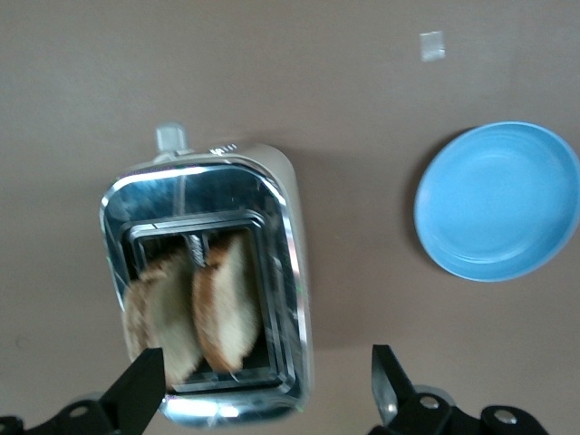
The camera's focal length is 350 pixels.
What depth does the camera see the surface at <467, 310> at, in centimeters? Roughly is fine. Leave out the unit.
49
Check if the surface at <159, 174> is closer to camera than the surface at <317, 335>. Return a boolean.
True
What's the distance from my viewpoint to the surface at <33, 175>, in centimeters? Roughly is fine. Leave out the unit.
45
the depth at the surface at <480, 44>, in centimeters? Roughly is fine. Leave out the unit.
40
